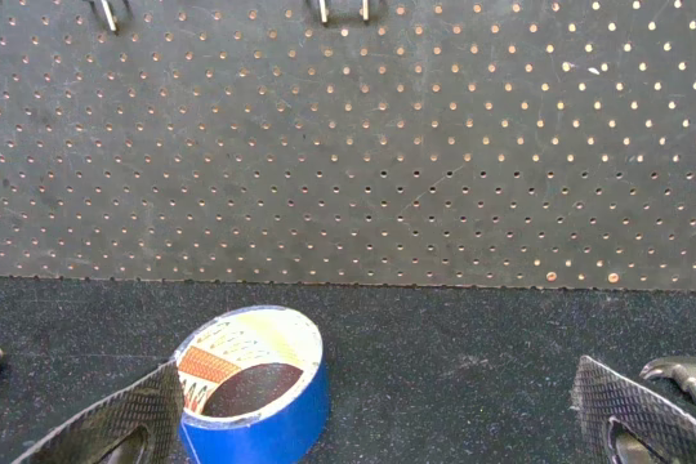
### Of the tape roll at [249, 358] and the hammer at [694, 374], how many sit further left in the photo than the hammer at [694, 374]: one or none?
one

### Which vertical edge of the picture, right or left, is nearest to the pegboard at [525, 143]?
right

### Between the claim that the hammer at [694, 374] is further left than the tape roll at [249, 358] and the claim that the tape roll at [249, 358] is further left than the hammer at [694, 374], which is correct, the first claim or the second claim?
the second claim

